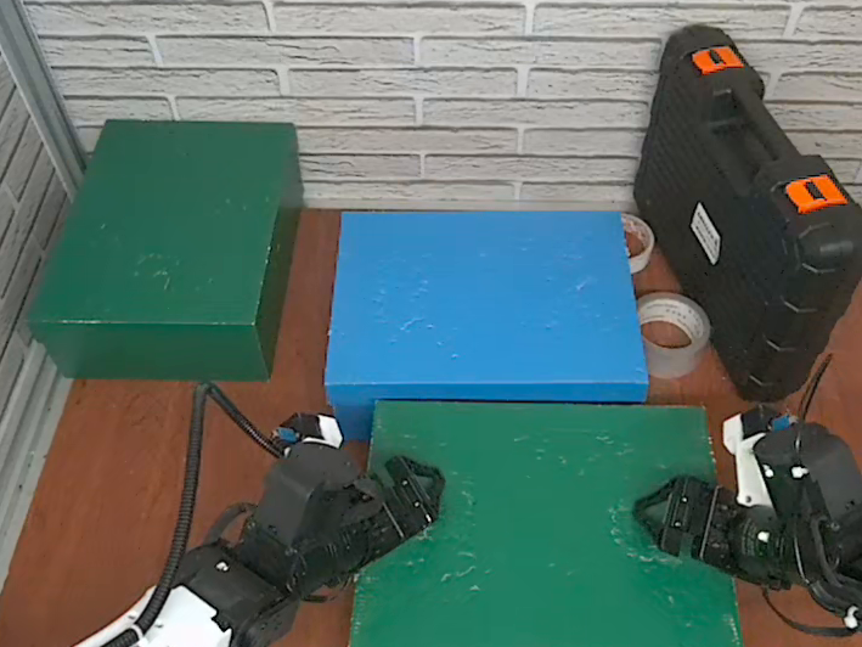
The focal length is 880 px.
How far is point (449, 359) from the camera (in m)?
0.93
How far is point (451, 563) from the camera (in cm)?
79.4
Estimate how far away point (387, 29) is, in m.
1.06
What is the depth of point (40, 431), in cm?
103.1
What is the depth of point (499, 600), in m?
0.77
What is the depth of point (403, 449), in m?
0.86
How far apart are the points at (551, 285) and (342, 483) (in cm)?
41.7
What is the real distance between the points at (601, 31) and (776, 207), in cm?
34.2
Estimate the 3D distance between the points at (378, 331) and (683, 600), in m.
0.41
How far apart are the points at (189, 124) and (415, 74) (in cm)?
31.3
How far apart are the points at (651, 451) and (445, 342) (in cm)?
24.2
